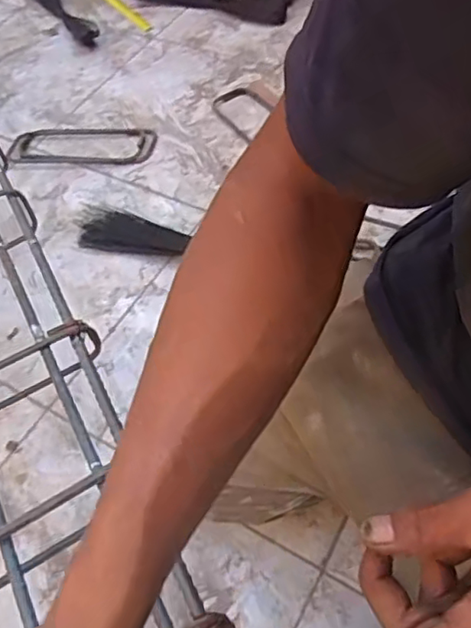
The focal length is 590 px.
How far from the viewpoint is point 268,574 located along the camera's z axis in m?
0.653

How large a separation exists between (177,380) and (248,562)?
17.71 inches

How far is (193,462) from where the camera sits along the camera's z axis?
0.285m

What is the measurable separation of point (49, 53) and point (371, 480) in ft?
3.866

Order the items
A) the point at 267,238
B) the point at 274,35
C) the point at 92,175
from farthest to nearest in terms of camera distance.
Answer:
the point at 274,35
the point at 92,175
the point at 267,238

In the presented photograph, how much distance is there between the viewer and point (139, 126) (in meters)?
1.105

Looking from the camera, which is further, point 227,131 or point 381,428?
point 227,131

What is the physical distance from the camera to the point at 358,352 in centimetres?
49.6

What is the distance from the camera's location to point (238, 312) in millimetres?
282

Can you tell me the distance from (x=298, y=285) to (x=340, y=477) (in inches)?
9.25

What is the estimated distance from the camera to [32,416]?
78.0 cm

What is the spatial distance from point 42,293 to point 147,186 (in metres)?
0.262

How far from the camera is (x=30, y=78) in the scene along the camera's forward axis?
1.230 metres

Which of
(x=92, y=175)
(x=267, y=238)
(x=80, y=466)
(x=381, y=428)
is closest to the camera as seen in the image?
(x=267, y=238)

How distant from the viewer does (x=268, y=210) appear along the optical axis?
0.281 metres

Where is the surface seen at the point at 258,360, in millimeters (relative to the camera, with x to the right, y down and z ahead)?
(11, 22, 287)

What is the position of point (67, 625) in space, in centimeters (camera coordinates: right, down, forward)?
(-7.3, 13.6, 26.4)

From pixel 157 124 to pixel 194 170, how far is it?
0.547 feet

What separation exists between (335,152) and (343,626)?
0.538m

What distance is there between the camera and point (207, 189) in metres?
0.988

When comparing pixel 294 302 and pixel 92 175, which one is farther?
pixel 92 175

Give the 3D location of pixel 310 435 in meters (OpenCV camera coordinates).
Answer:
(0.062, 0.100, 0.489)

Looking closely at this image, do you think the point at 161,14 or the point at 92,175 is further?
the point at 161,14
